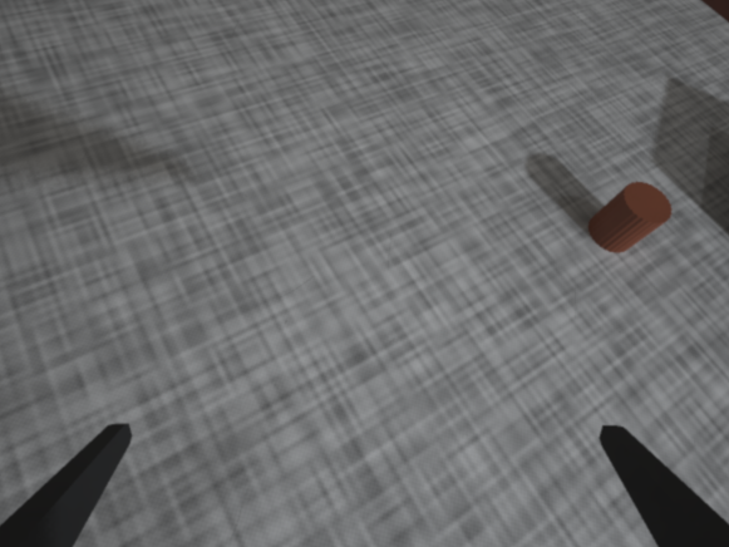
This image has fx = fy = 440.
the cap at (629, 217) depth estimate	8.7 inches.
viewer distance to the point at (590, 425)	7.6 inches.
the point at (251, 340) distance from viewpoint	7.4 inches.
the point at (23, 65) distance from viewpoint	9.2 inches.
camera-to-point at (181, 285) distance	7.6 inches.
